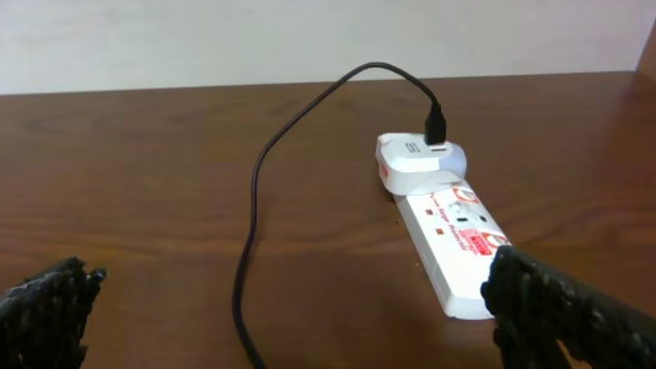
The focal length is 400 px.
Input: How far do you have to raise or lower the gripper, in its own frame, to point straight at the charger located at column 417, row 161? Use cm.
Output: down: 7.8
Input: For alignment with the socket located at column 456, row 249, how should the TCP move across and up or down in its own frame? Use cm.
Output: right: 12.8, down: 11.6
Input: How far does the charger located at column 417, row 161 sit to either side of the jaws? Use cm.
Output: right: 11.4
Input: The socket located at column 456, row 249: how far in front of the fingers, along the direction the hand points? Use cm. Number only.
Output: 15.9
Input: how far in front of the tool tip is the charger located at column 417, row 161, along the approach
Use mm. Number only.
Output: 223
